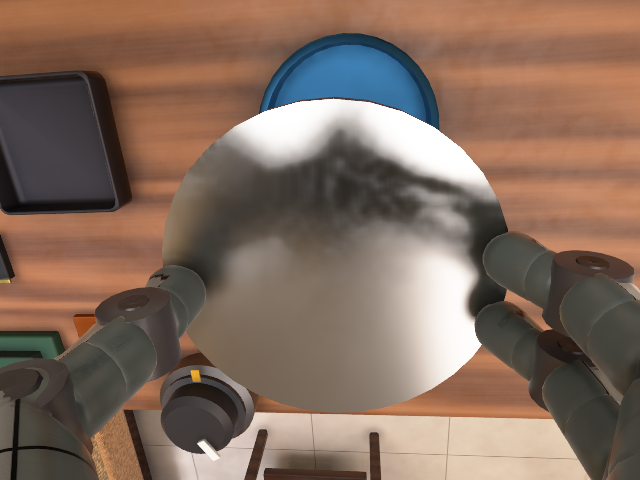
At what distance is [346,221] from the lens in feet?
0.405

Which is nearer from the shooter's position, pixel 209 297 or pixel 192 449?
pixel 209 297

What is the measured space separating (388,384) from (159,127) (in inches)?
13.87

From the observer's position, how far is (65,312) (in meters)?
0.493

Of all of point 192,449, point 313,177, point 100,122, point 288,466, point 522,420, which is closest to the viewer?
point 313,177

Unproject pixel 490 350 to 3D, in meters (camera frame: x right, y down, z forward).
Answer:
(0.050, 0.033, 0.122)

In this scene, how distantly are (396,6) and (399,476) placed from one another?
1690mm

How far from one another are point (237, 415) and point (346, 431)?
47.00 inches

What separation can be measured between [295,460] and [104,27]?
1.634 meters

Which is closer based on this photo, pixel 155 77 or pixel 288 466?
pixel 155 77

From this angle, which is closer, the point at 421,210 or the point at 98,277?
the point at 421,210

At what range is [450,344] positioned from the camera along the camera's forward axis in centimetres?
13.7

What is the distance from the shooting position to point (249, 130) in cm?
11.5

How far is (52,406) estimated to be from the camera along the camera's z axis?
0.073 meters

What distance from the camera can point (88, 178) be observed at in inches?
16.62

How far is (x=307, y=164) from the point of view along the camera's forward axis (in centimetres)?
11.8

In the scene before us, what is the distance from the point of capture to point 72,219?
447 mm

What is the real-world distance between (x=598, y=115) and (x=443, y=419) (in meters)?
1.358

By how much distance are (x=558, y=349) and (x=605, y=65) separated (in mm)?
351

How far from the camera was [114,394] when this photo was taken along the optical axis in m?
0.088

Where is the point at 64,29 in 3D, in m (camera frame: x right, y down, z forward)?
(-0.234, -0.193, 0.377)

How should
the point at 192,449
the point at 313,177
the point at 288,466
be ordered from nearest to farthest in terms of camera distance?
the point at 313,177 → the point at 192,449 → the point at 288,466

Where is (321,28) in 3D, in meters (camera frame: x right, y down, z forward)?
(0.001, -0.184, 0.357)
